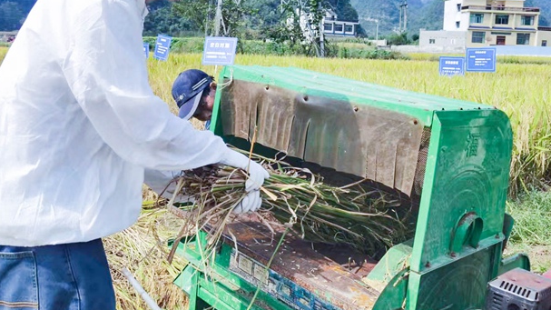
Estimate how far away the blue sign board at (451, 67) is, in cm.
644.9
